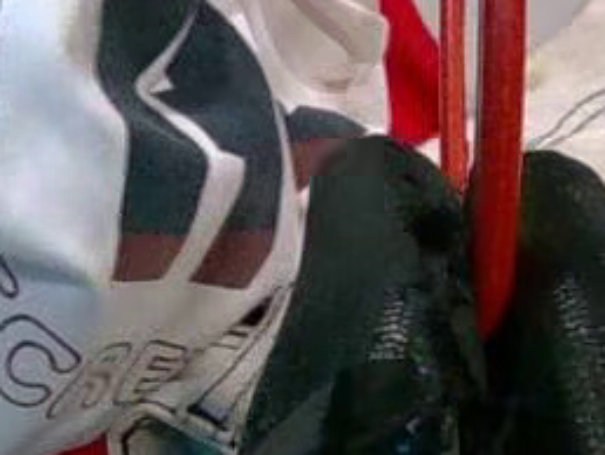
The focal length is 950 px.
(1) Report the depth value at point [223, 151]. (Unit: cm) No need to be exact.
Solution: Roughly 21 centimetres.
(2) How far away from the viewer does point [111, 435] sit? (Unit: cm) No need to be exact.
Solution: Roughly 23 centimetres.
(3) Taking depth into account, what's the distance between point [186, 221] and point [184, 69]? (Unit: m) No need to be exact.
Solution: It's about 0.04 metres.
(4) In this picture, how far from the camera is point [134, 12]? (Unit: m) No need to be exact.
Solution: It's roughly 0.20 metres from the lens.
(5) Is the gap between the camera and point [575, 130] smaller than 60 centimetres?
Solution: Yes.
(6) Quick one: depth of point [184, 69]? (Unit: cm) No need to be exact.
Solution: Approximately 21 centimetres.
